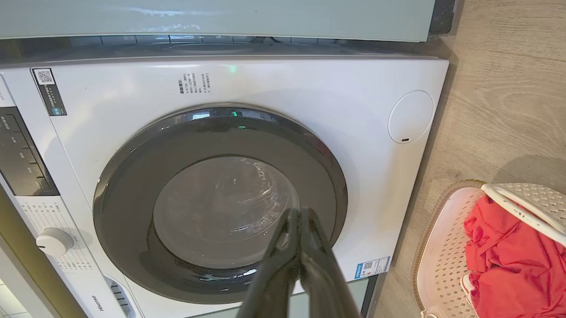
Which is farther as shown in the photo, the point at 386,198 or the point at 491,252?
the point at 386,198

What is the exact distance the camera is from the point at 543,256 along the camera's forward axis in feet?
1.072

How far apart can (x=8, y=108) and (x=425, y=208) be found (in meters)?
0.827

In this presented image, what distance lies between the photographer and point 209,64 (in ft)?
1.401

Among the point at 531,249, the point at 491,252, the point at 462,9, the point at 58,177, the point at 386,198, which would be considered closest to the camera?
the point at 531,249

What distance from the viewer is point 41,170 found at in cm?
44.9

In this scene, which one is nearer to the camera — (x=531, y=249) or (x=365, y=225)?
(x=531, y=249)

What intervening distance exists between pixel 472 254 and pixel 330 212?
0.266m

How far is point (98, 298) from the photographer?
585 millimetres

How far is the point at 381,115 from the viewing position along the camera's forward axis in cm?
52.9

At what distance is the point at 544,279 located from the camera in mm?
324

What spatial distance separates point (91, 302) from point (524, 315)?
822 mm

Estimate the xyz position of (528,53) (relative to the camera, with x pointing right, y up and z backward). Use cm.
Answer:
(38.5, 16.7, -39.4)

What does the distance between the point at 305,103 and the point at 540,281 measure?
44.0cm

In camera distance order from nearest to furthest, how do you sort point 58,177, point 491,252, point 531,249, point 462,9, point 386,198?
1. point 531,249
2. point 491,252
3. point 58,177
4. point 462,9
5. point 386,198

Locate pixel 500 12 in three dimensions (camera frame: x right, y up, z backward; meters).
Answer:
(0.371, 0.252, -0.433)

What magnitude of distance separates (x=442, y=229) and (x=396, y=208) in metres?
0.216

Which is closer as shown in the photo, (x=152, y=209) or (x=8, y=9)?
(x=8, y=9)

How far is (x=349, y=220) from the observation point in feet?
2.083

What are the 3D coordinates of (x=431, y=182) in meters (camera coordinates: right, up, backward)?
(0.355, -0.057, -0.617)

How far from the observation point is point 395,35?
1.574ft

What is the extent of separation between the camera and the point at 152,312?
0.631 m

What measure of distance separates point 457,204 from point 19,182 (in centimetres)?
72.4
